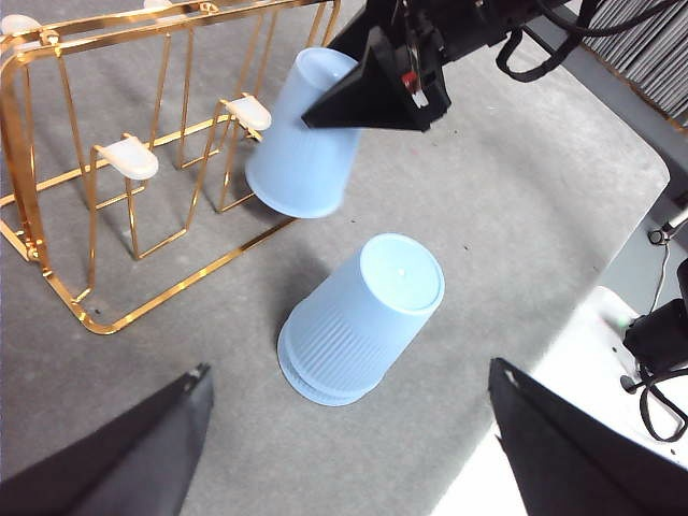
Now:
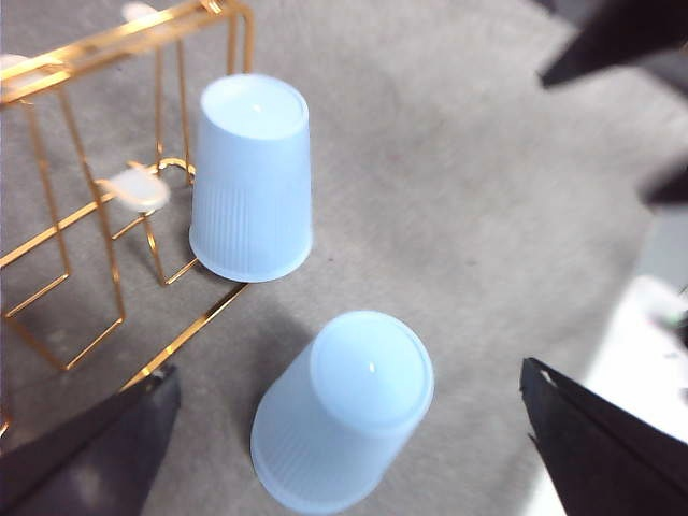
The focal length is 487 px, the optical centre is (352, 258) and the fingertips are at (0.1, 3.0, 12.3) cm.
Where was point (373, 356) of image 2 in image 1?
[403, 265]
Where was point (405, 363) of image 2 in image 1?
[425, 274]
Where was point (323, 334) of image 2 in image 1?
[368, 246]
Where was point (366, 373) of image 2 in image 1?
[397, 275]
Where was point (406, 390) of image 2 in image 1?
[424, 291]
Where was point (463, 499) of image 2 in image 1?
[436, 418]
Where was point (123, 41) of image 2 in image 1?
[237, 5]
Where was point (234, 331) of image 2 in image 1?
[271, 259]
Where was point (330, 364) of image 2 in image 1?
[373, 264]
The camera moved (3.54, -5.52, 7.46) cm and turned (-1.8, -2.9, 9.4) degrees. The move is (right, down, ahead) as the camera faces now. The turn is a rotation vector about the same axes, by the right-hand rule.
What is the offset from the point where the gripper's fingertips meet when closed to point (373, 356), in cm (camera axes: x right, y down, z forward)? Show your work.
In image 1: (403, 265)
Lens distortion: small
With the camera's turn undone = (403, 265) rotated by (1.8, 2.9, -9.4) degrees = (427, 239)
Parallax in y = 239 - 356 = -117 px
Pixels from centre = 239 - 258 = -19 px
Depth = (focal length * move down - pixels from centre * move ahead) / parallax = (487 * (-5.52) - (-19) * 7.46) / (-117) = (-2688.24 - (-141.74)) / (-117) = -2546.5 / (-117) = 21.8 cm
Right of the camera = (x - centre x) * depth / focal length = (373 - 352) * 21.8 / 487 = 0.9 cm
Down from the camera = (y - centre y) * depth / focal length = (356 - 258) * 21.8 / 487 = 4.4 cm
From the fingertips = (right, down, depth) - fingertips = (0.9, 4.4, 21.8) - (0.1, 3.0, 12.3) = (0.8, 1.4, 9.5) cm
Between the fingers? no
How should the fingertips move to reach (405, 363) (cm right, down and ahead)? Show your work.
In image 1: (425, 274)
Lens distortion: small
With the camera's turn undone = (425, 274) rotated by (1.8, 2.9, -9.4) degrees = (451, 245)
Parallax in y = 245 - 363 = -118 px
Pixels from centre = 245 - 258 = -13 px
Depth = (focal length * move down - pixels from centre * move ahead) / parallax = (487 * (-5.52) - (-13) * 7.46) / (-118) = (-2688.24 - (-96.98)) / (-118) = -2591.26 / (-118) = 22.0 cm
Right of the camera = (x - centre x) * depth / focal length = (405 - 352) * 22.0 / 487 = 2.4 cm
Down from the camera = (y - centre y) * depth / focal length = (363 - 258) * 22.0 / 487 = 4.7 cm
From the fingertips = (right, down, depth) - fingertips = (2.4, 4.7, 22.0) - (0.1, 3.0, 12.3) = (2.3, 1.7, 9.7) cm
Between the fingers? no
